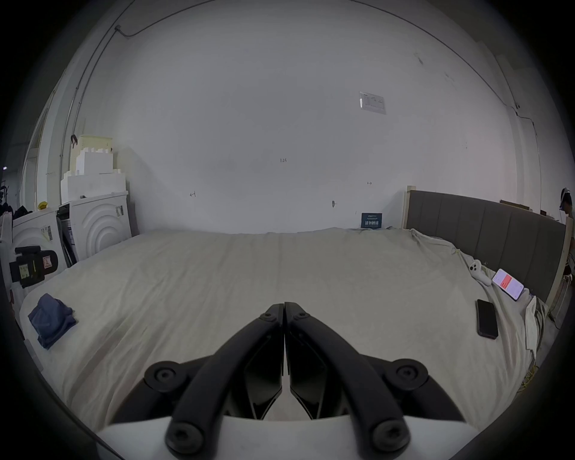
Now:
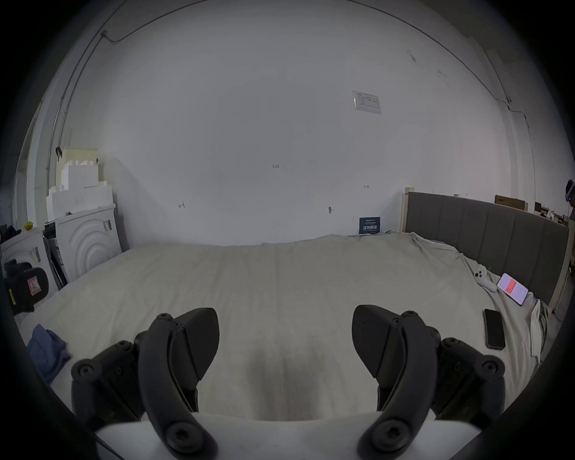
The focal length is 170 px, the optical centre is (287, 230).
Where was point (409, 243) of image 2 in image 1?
[408, 238]
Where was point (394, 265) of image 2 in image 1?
[390, 255]
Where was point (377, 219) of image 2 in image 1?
[379, 215]
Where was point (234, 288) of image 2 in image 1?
[239, 266]
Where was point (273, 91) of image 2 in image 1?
[283, 90]
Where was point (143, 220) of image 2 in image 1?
[154, 208]
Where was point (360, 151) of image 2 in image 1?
[364, 149]
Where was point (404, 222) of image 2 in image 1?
[405, 219]
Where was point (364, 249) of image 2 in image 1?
[364, 240]
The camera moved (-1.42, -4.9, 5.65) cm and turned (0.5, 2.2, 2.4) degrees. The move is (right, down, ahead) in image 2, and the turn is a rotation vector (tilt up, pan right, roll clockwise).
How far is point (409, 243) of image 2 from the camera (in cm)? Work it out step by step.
Same point in image 1: (408, 238)
Lens distortion: too large to triangulate
Depth by eye ≈ 78.7 cm
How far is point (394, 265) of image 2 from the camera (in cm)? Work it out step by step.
Same point in image 1: (390, 255)
Lens distortion: too large to triangulate
Depth by eye ≈ 59.9 cm
